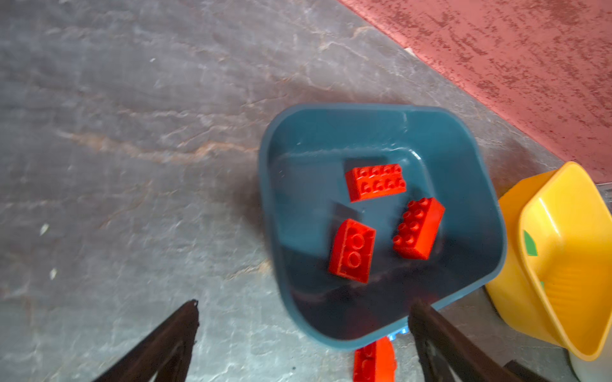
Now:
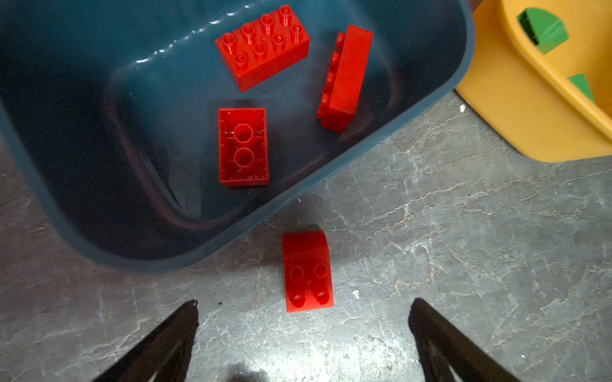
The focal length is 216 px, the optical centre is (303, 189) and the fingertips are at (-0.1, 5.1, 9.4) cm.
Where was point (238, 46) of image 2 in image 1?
[365, 177]
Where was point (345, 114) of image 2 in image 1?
[421, 256]
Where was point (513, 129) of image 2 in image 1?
[501, 299]
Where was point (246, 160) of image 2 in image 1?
[355, 261]
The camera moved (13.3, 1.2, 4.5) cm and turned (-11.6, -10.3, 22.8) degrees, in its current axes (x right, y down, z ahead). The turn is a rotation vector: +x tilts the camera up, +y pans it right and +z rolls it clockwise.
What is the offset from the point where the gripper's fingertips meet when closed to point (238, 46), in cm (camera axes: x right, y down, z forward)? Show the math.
Same point in image 1: (365, 177)
Lens distortion: small
With the camera's turn undone = (365, 177) rotated by (11.6, 10.3, -22.8) degrees = (393, 96)
Shift in x = 393 - 238 = 155 px
Pixels from centre = 393 - 303 = 90 px
Depth = (focal length * move right - pixels from centre * move ahead) / shift = (216 * 13.3 - 90 * 4.5) / 155 = (2872.8 - 405) / 155 = 2467.8 / 155 = 15.9 cm
Right of the camera: about -4.8 cm
Down from the camera: about -9.9 cm
Offset = (right, down, depth) - fingertips = (-4.8, -9.9, 15.9) - (-0.1, 5.1, 9.4) = (-4.7, -15.0, 6.5) cm
Between the fingers? no
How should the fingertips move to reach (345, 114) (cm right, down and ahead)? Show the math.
Same point in image 1: (421, 256)
Lens distortion: small
With the camera's turn undone = (421, 256) rotated by (11.6, 10.3, -22.8) degrees = (484, 153)
Shift in x = 484 - 345 = 139 px
Pixels from centre = 484 - 303 = 181 px
Depth = (focal length * move right - pixels from centre * move ahead) / shift = (216 * 13.3 - 181 * 4.5) / 139 = (2872.8 - 814.5) / 139 = 2058.3 / 139 = 14.8 cm
Right of the camera: about 2.9 cm
Down from the camera: about -4.8 cm
Offset = (right, down, depth) - fingertips = (2.9, -4.8, 14.8) - (-0.1, 5.1, 9.4) = (3.0, -9.9, 5.4) cm
Between the fingers? no
